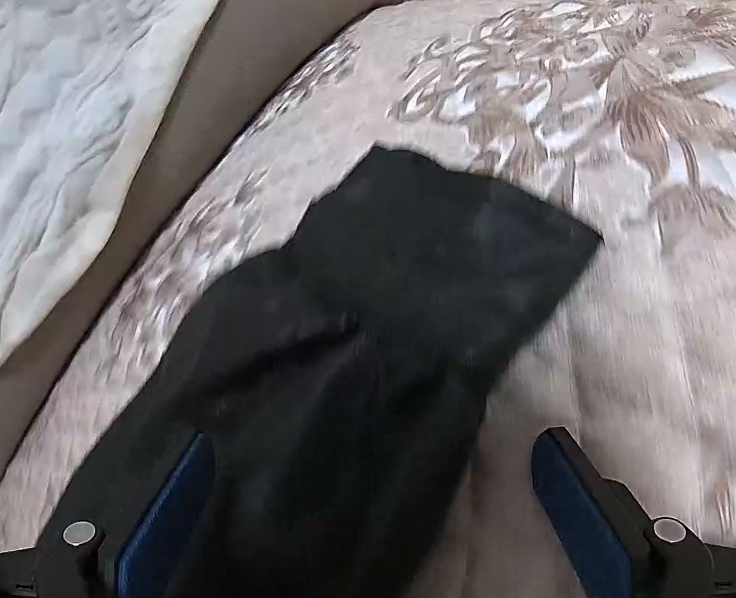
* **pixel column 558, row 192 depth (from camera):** 0.156 m
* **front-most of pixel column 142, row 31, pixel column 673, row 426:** pixel column 673, row 426
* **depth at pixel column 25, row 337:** 0.305 m
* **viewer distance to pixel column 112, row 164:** 0.297 m
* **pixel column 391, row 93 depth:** 0.261 m
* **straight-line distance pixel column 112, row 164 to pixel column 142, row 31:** 0.104 m
